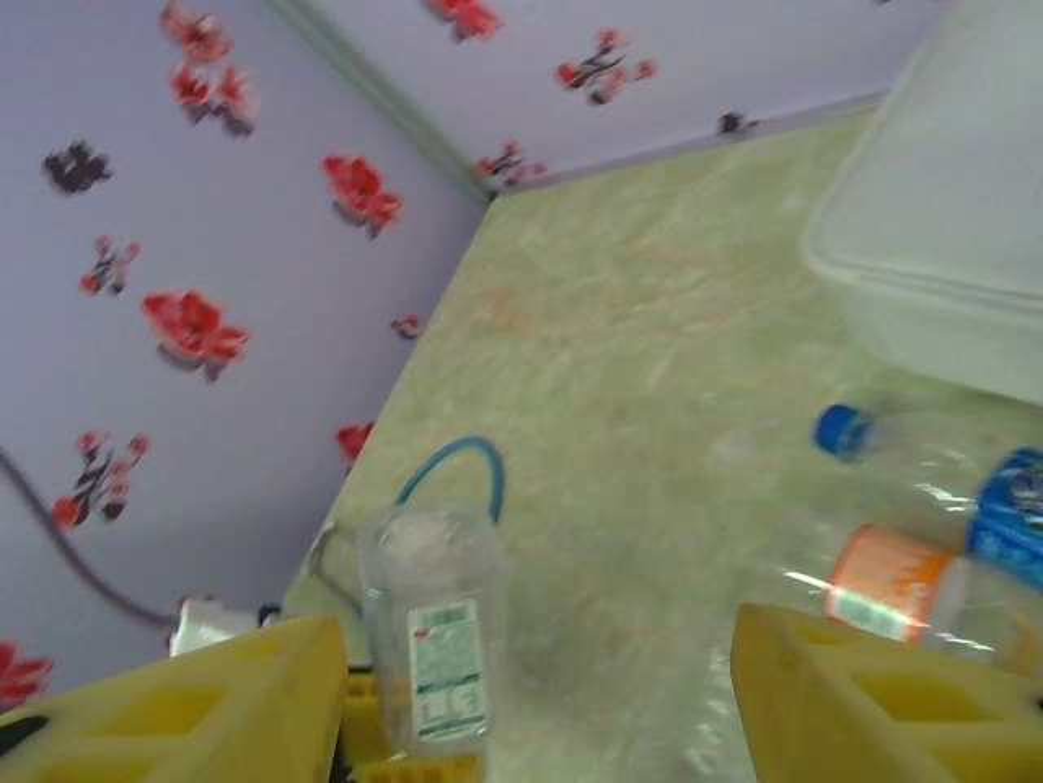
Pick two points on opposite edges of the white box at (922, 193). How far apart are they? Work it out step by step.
Actual span ≈ 19.5 cm
Edge pixels: (922, 49), (922, 372)
Span in the image = 372 − 49 = 323 px
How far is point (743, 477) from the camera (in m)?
0.43
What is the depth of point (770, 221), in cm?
52.2
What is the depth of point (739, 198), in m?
0.56
